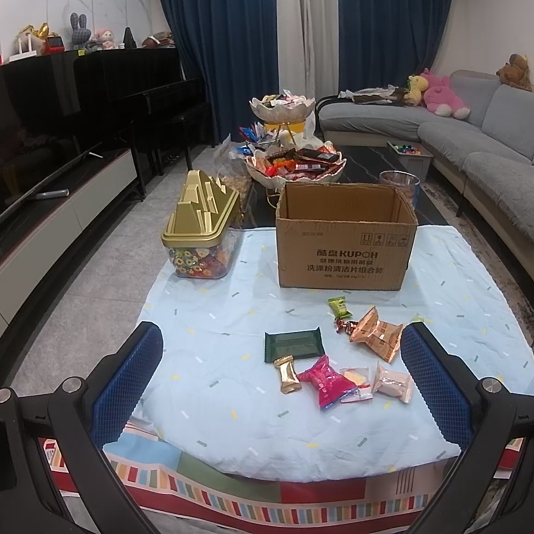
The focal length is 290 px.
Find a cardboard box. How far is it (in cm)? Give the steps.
Pixel: (346, 238)
Edge pixels: (276, 234), (414, 238)
Span in pixels = sqrt((414 - 276)**2 + (238 - 234)**2) = 138 px
True span ~ 22.8 cm
Depth = focal length * true span / span in pixels = 290 * 22.8 / 138 = 47.9 cm
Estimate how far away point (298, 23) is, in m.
2.116
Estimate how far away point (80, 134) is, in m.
1.454
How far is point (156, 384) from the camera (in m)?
0.374
